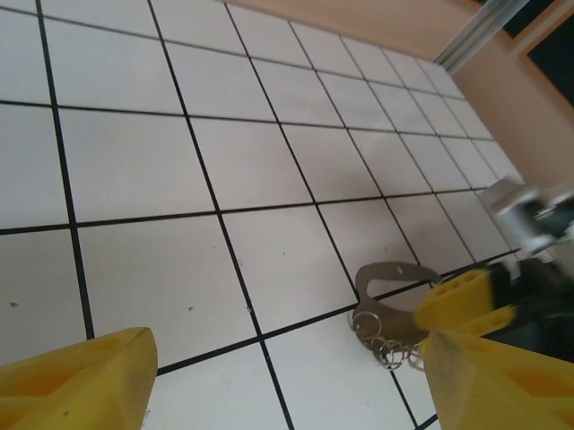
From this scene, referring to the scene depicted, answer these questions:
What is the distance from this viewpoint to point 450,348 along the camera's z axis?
0.264ft

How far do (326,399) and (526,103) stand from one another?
69.7 centimetres

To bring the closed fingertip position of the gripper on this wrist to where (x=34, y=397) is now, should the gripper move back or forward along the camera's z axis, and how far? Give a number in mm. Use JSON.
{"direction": "back", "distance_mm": 32}

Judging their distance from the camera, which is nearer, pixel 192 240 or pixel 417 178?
pixel 192 240

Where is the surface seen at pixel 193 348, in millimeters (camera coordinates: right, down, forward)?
(-57, 81, 218)

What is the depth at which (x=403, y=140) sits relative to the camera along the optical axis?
1.588ft

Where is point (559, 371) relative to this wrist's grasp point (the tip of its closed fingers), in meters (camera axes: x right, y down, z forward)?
(0.053, -0.004, -0.024)

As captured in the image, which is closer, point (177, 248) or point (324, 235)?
point (177, 248)

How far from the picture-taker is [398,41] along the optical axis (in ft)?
2.24

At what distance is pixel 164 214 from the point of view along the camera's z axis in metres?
0.26

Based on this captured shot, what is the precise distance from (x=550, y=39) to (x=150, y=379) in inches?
32.72

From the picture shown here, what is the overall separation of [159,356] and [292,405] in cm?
9.1

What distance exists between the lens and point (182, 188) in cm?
27.4

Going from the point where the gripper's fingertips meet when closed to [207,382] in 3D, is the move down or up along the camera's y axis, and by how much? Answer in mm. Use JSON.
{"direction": "down", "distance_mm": 65}

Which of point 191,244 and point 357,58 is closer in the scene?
point 191,244

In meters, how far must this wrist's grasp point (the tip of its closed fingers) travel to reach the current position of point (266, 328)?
0.16

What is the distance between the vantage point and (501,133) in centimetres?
70.3

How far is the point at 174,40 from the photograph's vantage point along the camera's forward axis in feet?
1.18

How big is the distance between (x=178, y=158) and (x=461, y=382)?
258 mm

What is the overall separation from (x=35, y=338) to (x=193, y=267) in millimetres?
95

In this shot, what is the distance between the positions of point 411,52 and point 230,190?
604 mm

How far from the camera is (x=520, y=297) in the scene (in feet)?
0.82

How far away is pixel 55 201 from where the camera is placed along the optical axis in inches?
8.77

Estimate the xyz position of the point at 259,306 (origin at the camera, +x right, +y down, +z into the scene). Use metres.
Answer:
(-0.018, 0.064, 0.254)

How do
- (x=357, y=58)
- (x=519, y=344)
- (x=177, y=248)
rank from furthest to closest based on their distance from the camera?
(x=357, y=58)
(x=177, y=248)
(x=519, y=344)

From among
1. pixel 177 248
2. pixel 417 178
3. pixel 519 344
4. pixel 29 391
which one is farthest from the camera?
pixel 417 178

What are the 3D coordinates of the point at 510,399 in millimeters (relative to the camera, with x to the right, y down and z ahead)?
(39, 31, 60)
